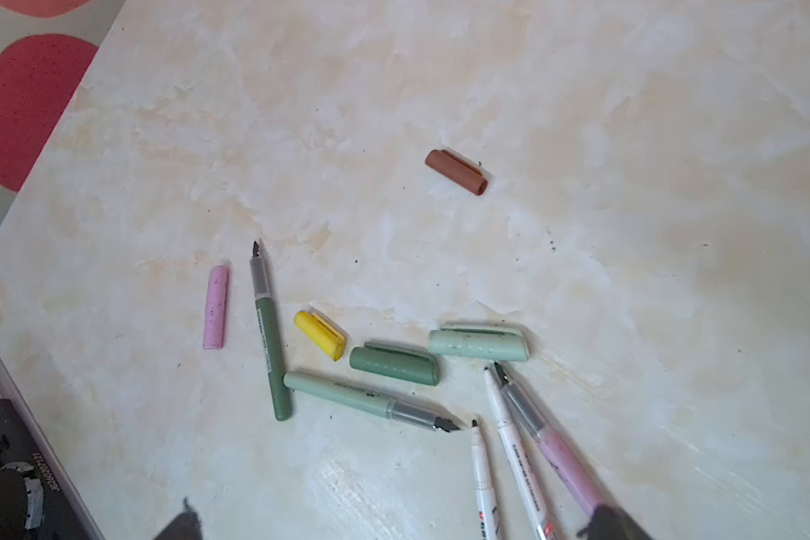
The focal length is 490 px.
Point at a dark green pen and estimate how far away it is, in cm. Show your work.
Position in the image: (266, 308)
Opposite edges: (254, 242), (284, 420)
Size in the image = sqrt((284 - 254)**2 + (420 - 242)**2) = 181 px
Real size ~ 12.2 cm
Depth = focal length * real size / size in the image = 490 * 12.2 / 181 = 33.0 cm
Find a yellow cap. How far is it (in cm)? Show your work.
Position in the image: (309, 321)
Opposite edges: (300, 311), (343, 352)
Size in the image = sqrt((343 - 300)**2 + (352 - 311)**2) = 59 px
Real size ~ 4.1 cm
Depth = focal length * real size / size in the image = 490 * 4.1 / 59 = 34.1 cm
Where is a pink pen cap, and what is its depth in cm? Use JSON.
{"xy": [217, 290], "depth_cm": 36.8}
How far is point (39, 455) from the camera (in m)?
0.420
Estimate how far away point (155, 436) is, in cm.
37.4
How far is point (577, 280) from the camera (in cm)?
27.0
